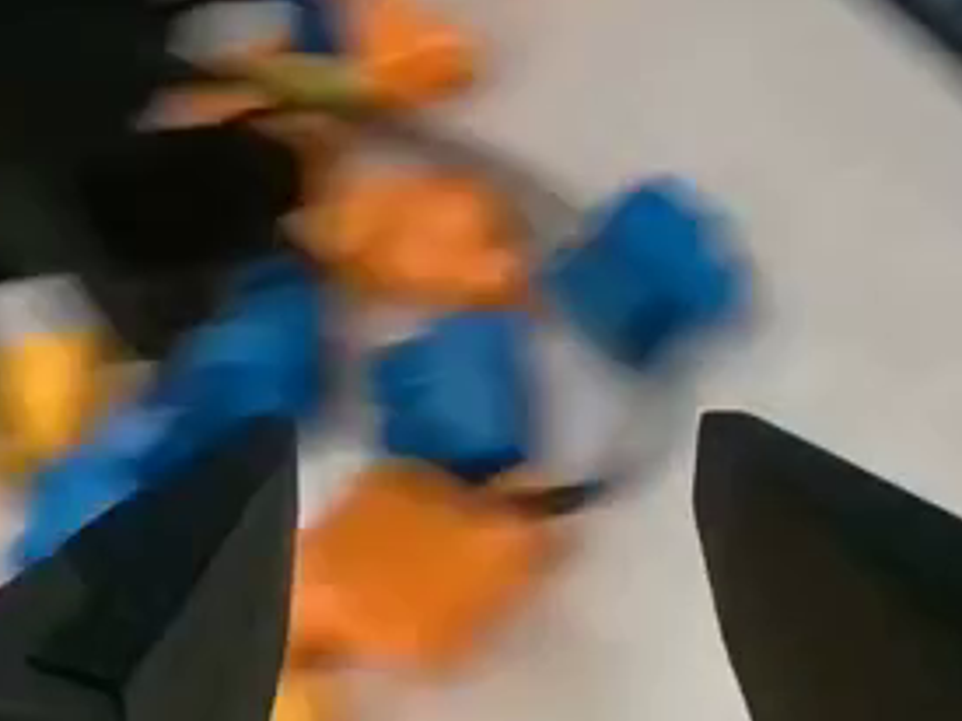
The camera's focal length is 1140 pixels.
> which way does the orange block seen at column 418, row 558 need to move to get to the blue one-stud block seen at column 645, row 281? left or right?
right
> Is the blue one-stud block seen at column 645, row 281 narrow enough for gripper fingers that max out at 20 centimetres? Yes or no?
yes
